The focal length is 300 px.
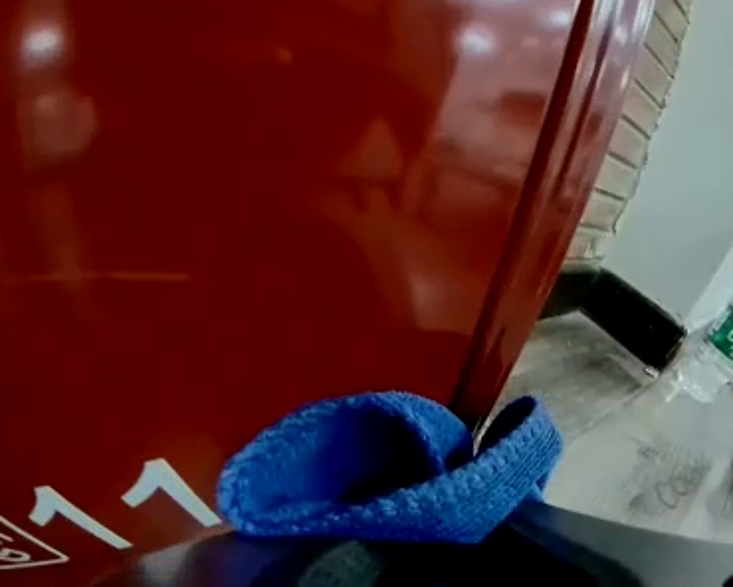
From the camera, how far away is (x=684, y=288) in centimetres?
31.0

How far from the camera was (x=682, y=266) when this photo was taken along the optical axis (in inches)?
12.36

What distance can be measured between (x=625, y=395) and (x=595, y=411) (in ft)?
0.255

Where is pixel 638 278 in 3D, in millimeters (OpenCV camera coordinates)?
(459, -47, 386)

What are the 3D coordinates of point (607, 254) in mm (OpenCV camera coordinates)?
(435, -91, 446)

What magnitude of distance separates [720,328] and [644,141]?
329 millimetres

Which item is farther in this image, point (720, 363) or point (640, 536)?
point (720, 363)

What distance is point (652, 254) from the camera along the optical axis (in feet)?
1.190

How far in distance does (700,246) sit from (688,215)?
0.182ft

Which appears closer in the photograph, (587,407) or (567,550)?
(567,550)

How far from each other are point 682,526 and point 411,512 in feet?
1.125

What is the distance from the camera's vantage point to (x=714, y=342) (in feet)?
0.860

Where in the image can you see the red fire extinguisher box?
[205, 141]

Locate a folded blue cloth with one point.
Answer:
(389,467)

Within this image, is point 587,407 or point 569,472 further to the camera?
point 587,407

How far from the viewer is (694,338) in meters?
0.305

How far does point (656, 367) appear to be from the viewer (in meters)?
0.329

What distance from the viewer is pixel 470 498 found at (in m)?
0.060

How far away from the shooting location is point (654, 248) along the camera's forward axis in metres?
0.359
